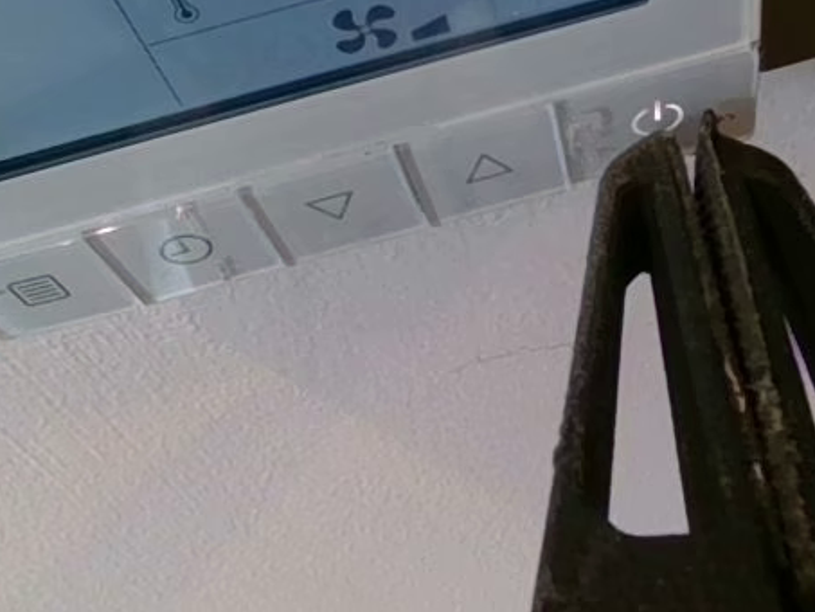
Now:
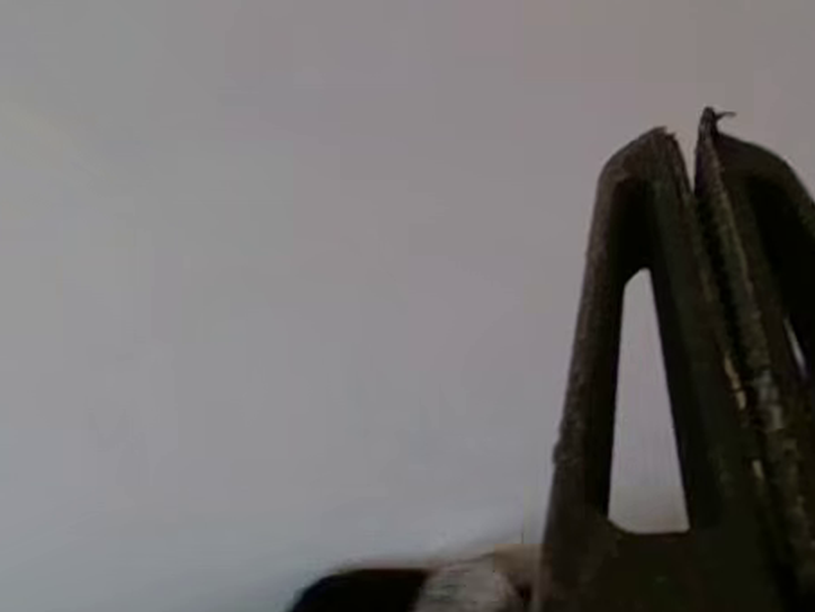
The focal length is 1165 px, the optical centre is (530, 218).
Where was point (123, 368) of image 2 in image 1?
out of view
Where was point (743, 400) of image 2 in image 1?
on the gripper
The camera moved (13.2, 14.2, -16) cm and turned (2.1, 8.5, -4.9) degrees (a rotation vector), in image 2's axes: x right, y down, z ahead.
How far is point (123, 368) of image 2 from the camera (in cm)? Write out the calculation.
Same point in image 1: out of view, so can't triangulate
Depth ≈ 56.7 cm
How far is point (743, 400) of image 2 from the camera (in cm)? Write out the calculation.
Same point in image 1: it moves with the camera, so can't triangulate
Depth ≈ 9.4 cm
